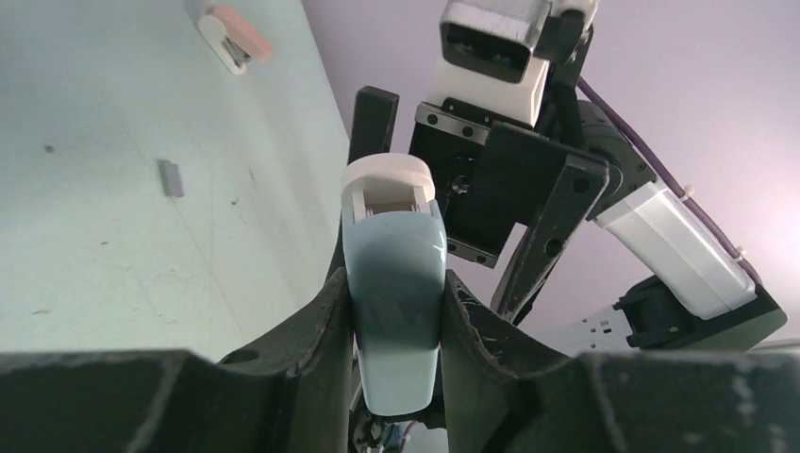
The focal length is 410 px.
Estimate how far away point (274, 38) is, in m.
0.535
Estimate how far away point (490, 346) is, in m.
0.077
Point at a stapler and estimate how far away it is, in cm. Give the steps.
Pixel: (391, 274)
Edges: (349, 290), (444, 277)
Size in the image = √((444 - 349)² + (290 - 277)²) = 96 px
True size ≈ 2.8 cm
Distance = focal length · true size / size in the image = 410 · 2.8 / 96 = 12.0 cm
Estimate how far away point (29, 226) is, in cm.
21.8
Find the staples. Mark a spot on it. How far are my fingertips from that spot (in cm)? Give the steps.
Where the fingertips would meet: at (397, 276), depth ≈ 14.9 cm
Staples: at (171, 178), depth ≈ 31.4 cm
Ahead = object depth - fingertip depth = 31.4 - 14.9 = 16.5 cm
Right of the fingertips ≈ -17.8 cm
Down from the fingertips ≈ -5.6 cm
Distance = √(ahead² + right² + down²) = √(16.5² + (-17.8)² + (-5.6)²) = 24.9 cm
